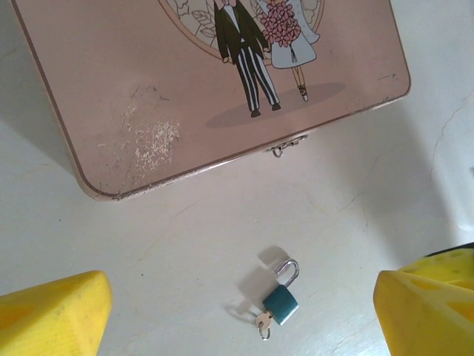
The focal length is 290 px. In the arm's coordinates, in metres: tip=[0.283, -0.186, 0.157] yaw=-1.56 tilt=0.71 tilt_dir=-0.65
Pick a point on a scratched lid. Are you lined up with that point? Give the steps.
Scratched lid: at (167, 89)
Spot straight below the gripper: (154, 240)
Gap right in the image ≈ -0.012 m, after correcting for the viewing angle (in raw pixels, the point is right of the landing spot)
Gap up in the image ≈ 0.083 m
Image right, in the arm's axes = (cos(yaw), sin(yaw)) = (cos(-1.56), sin(-1.56)) = (0.011, -1.000)
Image up, in the arm's axes = (-sin(yaw), cos(yaw)) = (1.000, 0.011)
Move = gap right × image right + gap up × image up = -0.012 × (0.011, -1.000) + 0.083 × (1.000, 0.011) = (0.083, 0.013) m
Target = tip + move = (0.283, -0.186) + (0.083, 0.013) = (0.366, -0.173) m
Length of the move = √(0.083² + 0.013²) = 0.084 m
Lined up (within 0.02 m)? 0.084 ≥ 0.02, so no
